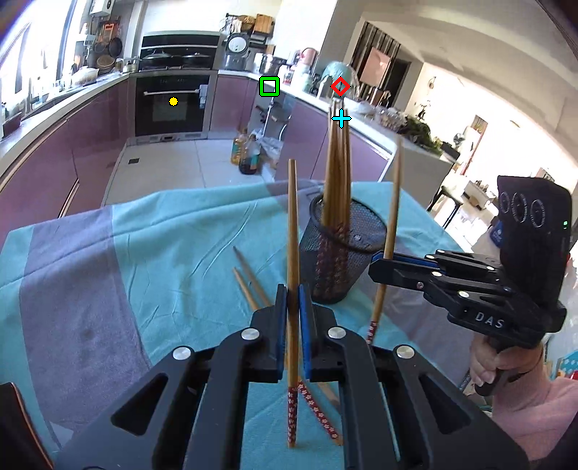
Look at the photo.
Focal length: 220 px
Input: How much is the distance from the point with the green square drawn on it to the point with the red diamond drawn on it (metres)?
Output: approx 0.59 meters
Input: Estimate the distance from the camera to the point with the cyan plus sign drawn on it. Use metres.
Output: Estimated at 0.22 meters.
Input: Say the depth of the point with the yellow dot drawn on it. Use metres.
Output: Roughly 1.67 meters from the viewpoint.
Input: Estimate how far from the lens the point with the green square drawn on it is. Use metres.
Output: The depth is 1.56 meters.
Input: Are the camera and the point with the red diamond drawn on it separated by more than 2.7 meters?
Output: No.
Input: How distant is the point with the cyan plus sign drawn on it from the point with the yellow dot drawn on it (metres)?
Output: Close to 2.21 meters.
